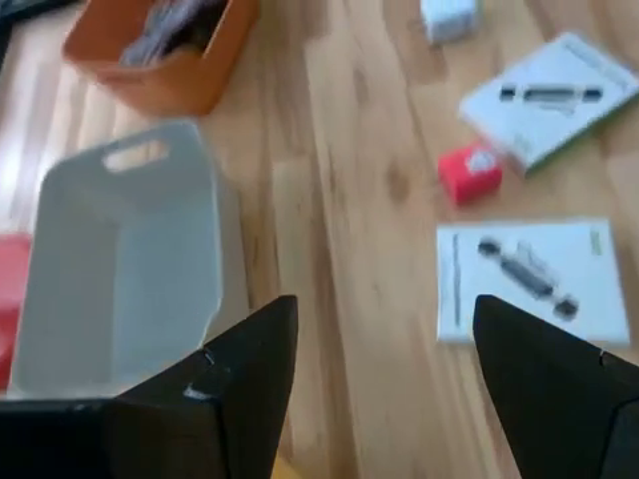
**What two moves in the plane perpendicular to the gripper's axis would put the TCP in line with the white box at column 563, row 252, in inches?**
right 5.2 in, then down 2.0 in

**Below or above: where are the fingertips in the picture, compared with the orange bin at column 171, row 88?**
below

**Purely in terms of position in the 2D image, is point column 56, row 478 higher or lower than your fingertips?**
lower

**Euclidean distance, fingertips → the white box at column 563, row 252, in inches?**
9.1 in

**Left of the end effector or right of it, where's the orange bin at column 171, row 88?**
left

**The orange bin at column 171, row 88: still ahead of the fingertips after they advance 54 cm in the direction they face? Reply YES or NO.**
NO

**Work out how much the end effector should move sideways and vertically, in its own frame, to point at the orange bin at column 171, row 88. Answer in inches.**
left 7.4 in, then up 2.2 in

